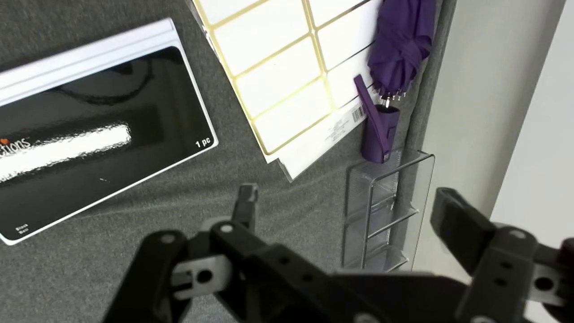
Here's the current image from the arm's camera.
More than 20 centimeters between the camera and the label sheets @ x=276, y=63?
yes
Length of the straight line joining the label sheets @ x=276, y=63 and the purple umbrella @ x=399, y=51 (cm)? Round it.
approximately 14 centimeters
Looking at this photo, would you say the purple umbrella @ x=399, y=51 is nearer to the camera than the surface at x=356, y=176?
yes
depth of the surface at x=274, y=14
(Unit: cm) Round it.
approximately 32 centimeters
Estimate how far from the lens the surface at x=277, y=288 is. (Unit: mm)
approximately 84 millimeters
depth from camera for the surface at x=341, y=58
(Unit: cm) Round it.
approximately 39 centimeters
